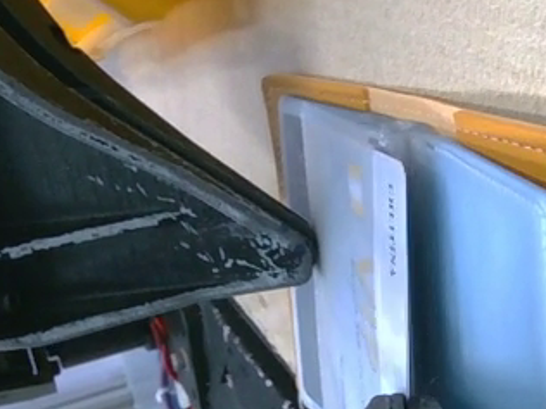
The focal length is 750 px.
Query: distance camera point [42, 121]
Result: Roughly 18.1 cm
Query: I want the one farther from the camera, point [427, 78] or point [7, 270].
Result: Point [7, 270]
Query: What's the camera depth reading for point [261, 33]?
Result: Roughly 23.3 cm
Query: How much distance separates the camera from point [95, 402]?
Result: Roughly 74.1 cm
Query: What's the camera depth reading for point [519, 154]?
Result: Roughly 12.0 cm
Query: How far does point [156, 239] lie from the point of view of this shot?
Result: Roughly 19.2 cm
